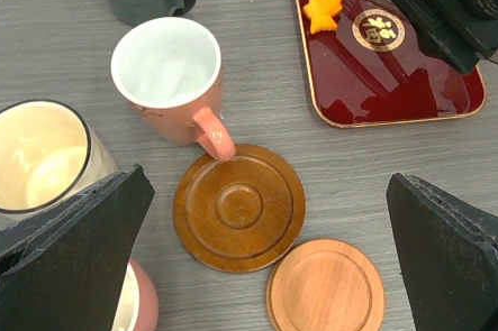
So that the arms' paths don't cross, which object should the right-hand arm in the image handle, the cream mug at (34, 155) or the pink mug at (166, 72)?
The pink mug
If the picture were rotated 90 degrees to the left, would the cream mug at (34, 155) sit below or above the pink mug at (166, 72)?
Below
